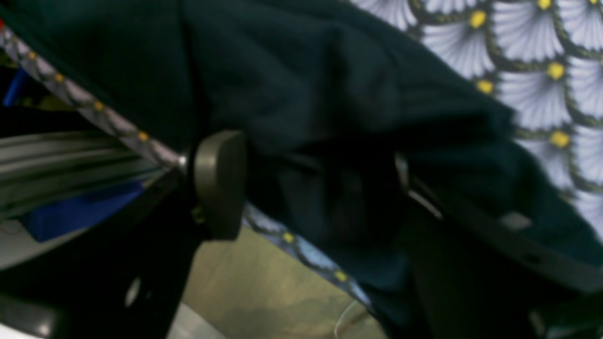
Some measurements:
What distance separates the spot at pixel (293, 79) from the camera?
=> 10.8cm
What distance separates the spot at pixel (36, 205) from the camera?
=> 27.1cm
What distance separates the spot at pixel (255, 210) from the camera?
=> 15.6cm
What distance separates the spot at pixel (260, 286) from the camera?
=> 105.6cm
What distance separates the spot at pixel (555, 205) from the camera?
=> 9.9cm
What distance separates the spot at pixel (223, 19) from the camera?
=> 11.1cm
